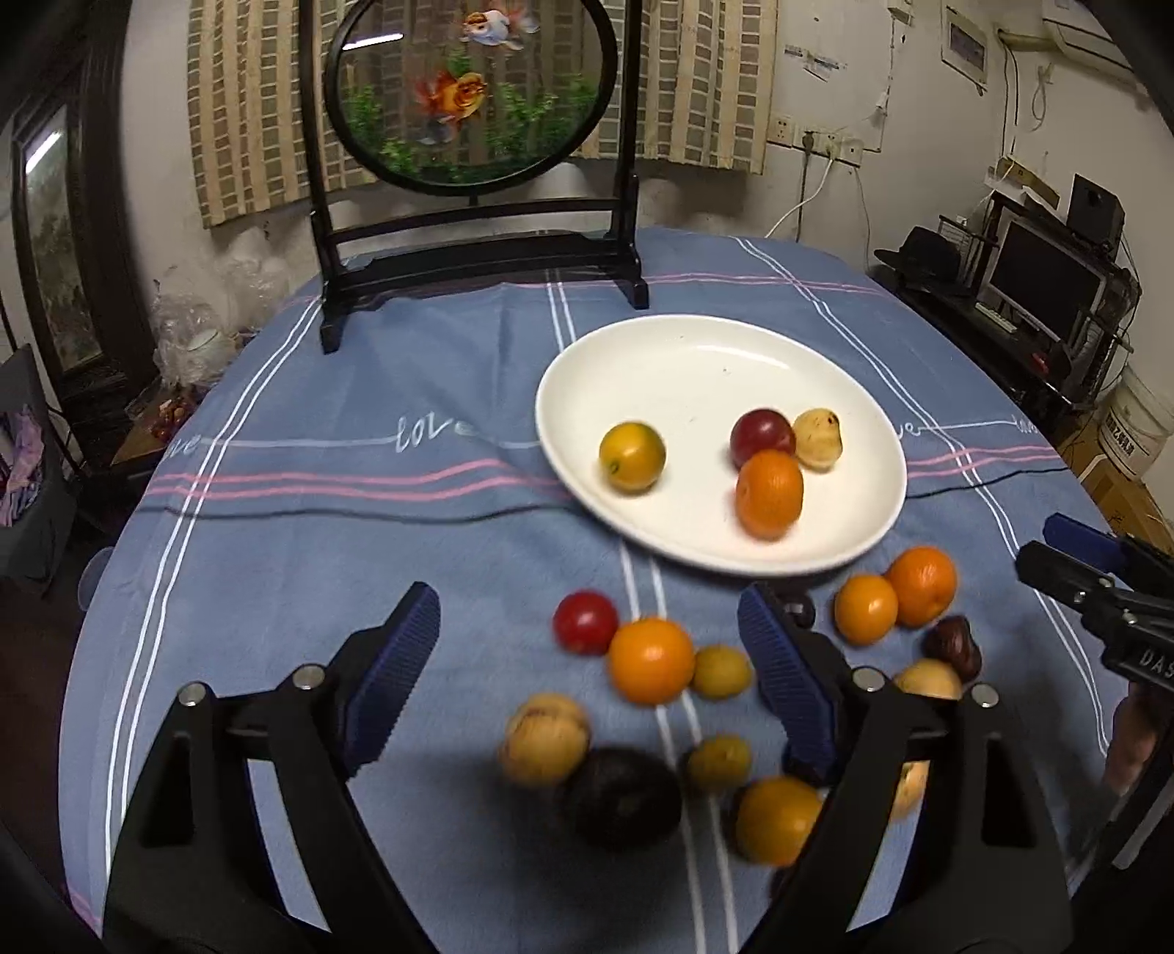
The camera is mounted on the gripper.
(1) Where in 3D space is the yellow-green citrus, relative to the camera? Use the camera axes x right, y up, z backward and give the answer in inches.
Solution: 1.0, 0.2, -9.6
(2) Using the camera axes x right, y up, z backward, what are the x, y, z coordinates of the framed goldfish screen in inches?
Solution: -4.6, 14.6, -13.0
